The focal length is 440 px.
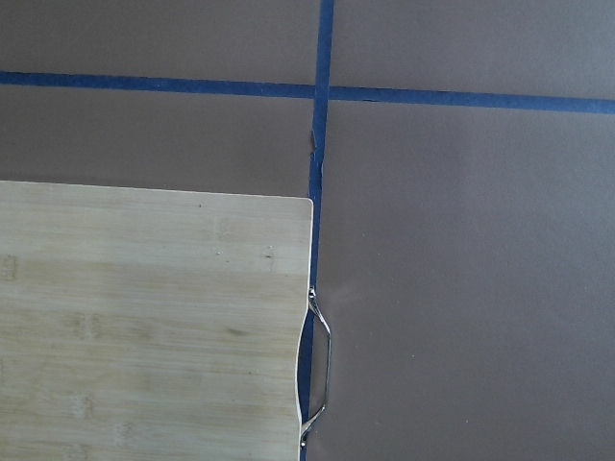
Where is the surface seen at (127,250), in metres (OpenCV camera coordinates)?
(-0.132, 0.016, 0.324)

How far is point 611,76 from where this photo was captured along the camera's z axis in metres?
0.333

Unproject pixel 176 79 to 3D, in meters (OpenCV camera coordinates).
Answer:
(-0.101, -0.115, 0.340)

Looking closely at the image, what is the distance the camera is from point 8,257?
324 mm

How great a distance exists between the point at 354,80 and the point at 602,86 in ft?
0.616

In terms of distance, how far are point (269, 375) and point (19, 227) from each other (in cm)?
21.3

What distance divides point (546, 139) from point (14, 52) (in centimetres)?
41.3

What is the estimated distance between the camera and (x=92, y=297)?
32.3cm

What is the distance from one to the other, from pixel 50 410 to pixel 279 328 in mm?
175

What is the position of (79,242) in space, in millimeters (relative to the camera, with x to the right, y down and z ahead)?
(-167, 10, 325)

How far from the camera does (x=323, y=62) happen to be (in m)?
0.337

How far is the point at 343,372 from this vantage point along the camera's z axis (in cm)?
33.4

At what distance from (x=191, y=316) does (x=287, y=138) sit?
15.0cm

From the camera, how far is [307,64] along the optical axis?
338 mm

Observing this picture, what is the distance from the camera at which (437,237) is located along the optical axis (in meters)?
0.335

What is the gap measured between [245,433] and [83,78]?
29.4 centimetres

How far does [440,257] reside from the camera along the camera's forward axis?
33.5 cm

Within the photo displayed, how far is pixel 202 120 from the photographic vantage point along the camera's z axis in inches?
13.34
